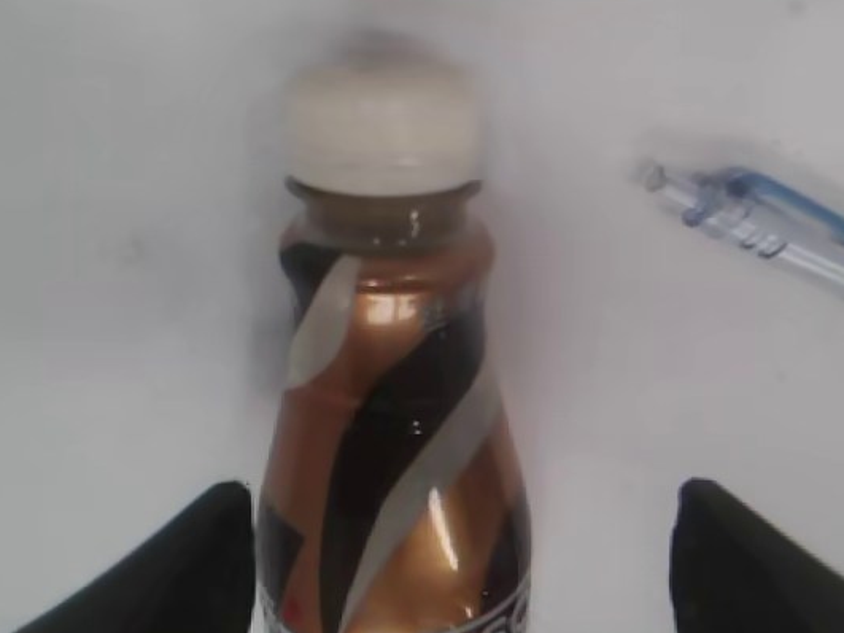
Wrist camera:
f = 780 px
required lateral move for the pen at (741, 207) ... right
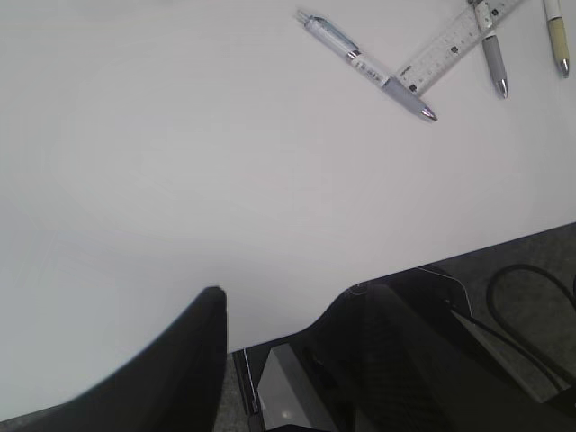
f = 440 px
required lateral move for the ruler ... right
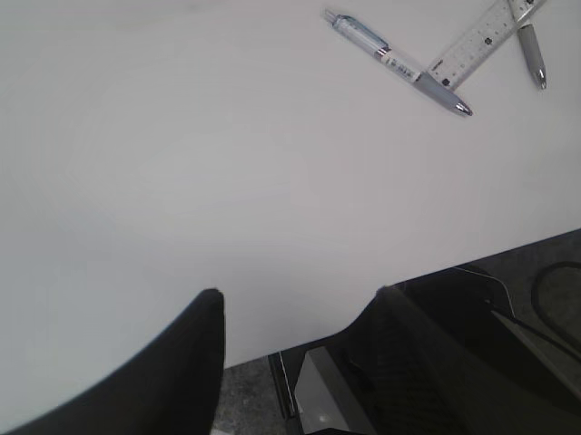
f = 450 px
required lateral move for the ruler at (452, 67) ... right
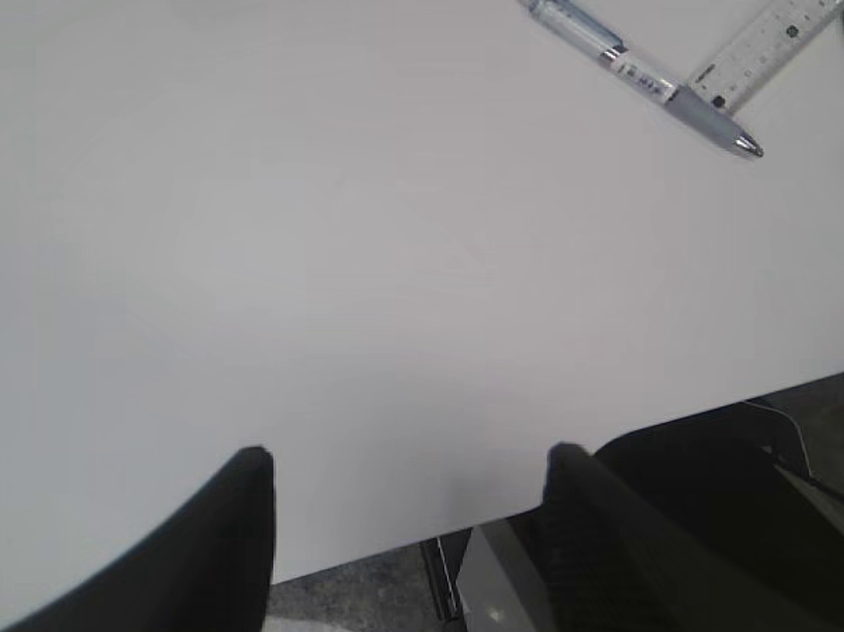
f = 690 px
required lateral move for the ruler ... right
